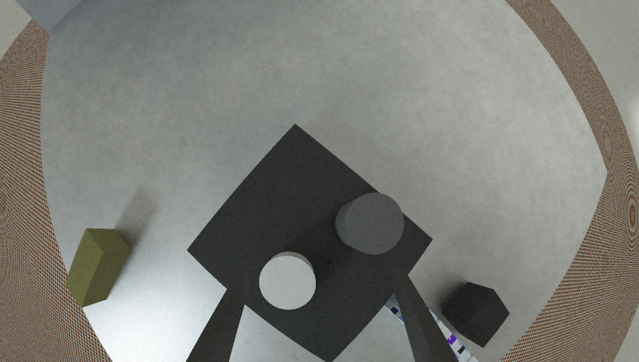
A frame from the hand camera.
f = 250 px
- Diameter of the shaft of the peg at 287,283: 1.6 inches
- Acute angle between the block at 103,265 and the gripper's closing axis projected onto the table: 54°
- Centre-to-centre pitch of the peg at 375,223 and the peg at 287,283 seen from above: 2.8 inches
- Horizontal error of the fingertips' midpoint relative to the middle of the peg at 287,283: 1.1 inches
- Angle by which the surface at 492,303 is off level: 0°
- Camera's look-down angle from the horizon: 79°
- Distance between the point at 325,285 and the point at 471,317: 5.6 inches
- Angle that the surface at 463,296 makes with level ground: 90°
